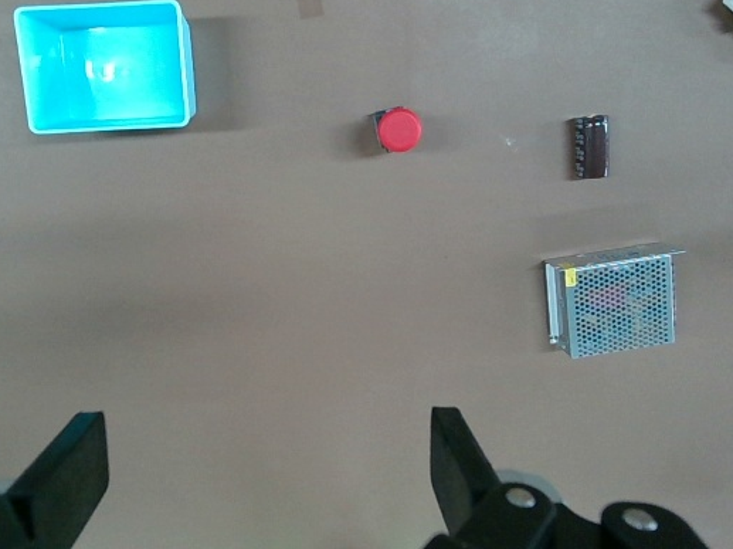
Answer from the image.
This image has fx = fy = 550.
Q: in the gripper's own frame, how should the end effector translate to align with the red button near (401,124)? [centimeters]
right: 9.4, up: 11.3
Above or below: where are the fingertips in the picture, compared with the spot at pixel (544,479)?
Above
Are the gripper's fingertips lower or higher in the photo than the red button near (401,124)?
Lower
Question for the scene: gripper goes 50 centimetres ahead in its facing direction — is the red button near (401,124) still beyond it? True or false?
False
